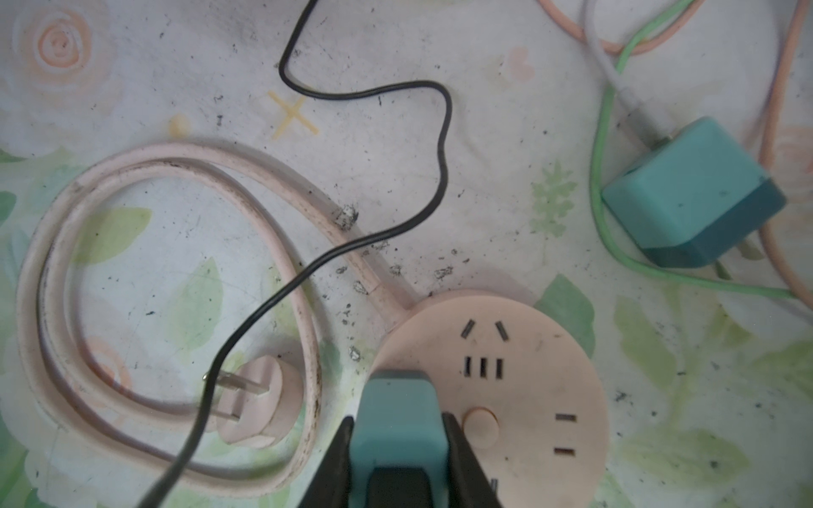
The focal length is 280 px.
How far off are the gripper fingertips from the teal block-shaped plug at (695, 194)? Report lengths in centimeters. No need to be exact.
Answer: 14
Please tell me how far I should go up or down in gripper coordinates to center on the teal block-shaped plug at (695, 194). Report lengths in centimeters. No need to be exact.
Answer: up 6
